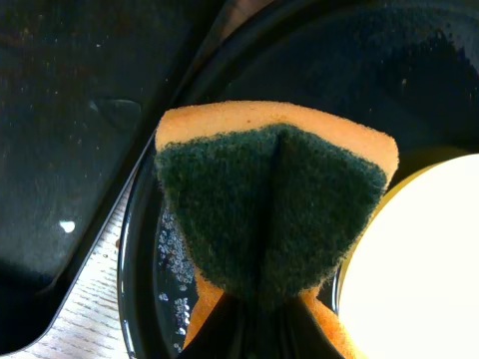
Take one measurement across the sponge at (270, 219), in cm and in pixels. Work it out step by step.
Actual size ≈ 4.8 cm
Edges: (263, 309), (280, 103)
Apparent size = √((280 - 263)² + (309 - 103)²) = 207 px
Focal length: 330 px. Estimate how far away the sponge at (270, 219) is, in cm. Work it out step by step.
Depth = focal length × actual size / apparent size = 330 × 4.8 / 207 = 7.7 cm
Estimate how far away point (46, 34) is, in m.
0.150
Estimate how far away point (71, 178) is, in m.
0.166
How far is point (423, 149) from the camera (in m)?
0.214
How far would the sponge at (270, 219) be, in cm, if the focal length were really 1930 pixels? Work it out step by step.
Depth = focal length × actual size / apparent size = 1930 × 4.8 / 207 = 44.8 cm
